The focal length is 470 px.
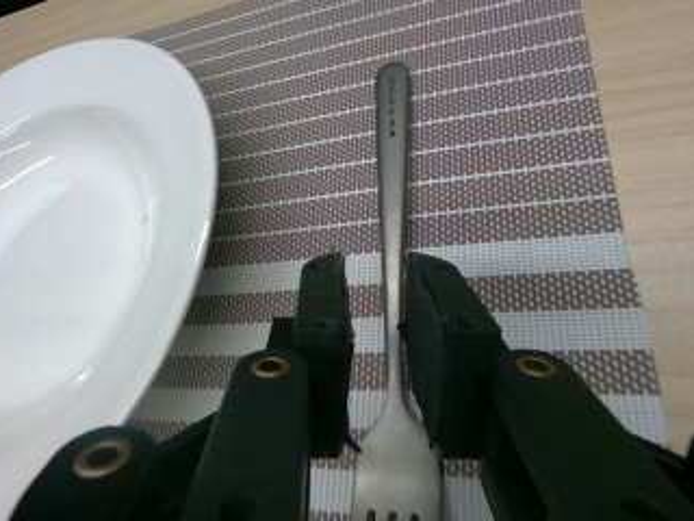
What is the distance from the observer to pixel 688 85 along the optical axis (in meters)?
0.148

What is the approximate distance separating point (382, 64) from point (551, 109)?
7.0 centimetres

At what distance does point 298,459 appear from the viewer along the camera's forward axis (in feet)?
0.182

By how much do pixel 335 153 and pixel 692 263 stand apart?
120 mm

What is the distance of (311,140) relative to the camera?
0.623 ft

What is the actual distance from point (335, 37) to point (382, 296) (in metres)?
0.125

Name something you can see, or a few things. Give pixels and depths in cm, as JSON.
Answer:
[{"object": "fork", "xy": [393, 172], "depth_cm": 16.5}]

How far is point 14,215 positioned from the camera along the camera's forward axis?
0.221 meters

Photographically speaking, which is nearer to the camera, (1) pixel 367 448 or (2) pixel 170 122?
(1) pixel 367 448

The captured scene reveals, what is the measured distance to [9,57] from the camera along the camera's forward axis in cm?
30.7

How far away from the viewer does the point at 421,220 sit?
160 millimetres

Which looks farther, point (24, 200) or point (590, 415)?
point (24, 200)

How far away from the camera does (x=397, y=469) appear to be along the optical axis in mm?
129

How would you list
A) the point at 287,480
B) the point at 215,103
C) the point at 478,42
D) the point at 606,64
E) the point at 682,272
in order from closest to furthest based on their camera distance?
the point at 287,480, the point at 682,272, the point at 606,64, the point at 478,42, the point at 215,103

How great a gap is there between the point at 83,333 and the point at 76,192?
7.2 cm

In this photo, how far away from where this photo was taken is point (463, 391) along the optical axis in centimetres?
7.5

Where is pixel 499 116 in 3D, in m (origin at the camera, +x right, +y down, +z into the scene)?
(0.053, -0.050, 0.166)

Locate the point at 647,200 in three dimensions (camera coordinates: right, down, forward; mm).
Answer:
(87, -17, 139)
